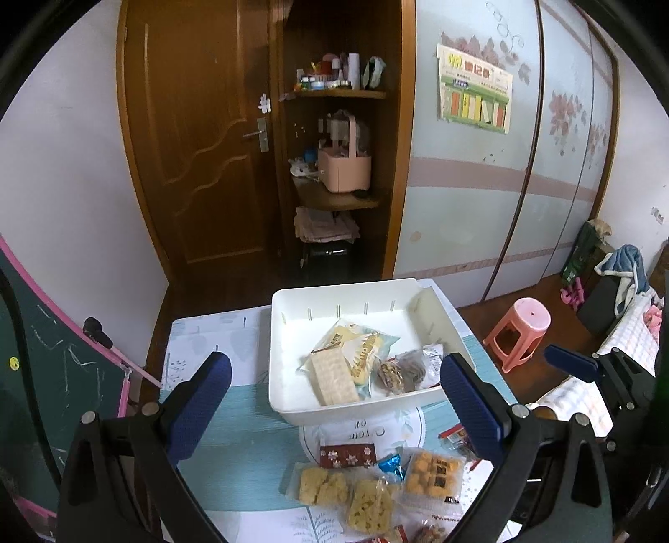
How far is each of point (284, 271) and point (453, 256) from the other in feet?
3.52

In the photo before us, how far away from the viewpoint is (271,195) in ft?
4.59

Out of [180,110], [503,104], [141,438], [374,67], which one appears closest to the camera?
[141,438]

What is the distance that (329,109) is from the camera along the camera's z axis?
3.726ft

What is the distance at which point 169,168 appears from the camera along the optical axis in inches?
43.71

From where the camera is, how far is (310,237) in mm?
1195

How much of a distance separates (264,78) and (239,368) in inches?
51.65

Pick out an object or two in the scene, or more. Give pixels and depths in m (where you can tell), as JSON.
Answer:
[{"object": "white plastic bin", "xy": [293, 412], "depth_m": 0.309}, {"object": "table", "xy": [218, 418]}, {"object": "orange cube pack", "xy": [435, 474], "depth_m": 0.250}, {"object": "nut pack", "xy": [391, 374], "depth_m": 0.408}, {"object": "dark red floral pack", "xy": [347, 455], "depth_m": 0.315}, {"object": "pink stool", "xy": [523, 330], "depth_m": 0.980}]

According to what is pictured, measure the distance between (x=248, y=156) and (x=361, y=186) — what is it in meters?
0.68

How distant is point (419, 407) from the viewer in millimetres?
387

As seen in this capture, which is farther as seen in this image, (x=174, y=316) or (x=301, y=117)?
(x=174, y=316)

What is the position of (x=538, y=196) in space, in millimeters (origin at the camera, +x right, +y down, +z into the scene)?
(1161, -492, 1043)

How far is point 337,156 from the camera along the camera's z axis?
926 millimetres

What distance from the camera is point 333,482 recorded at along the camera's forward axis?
27.3 cm

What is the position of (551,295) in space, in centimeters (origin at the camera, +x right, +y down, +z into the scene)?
(181.5, 10.1, 155.4)

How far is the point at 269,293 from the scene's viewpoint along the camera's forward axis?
1.57 meters

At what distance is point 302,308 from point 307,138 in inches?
42.48

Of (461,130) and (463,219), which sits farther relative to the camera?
(463,219)
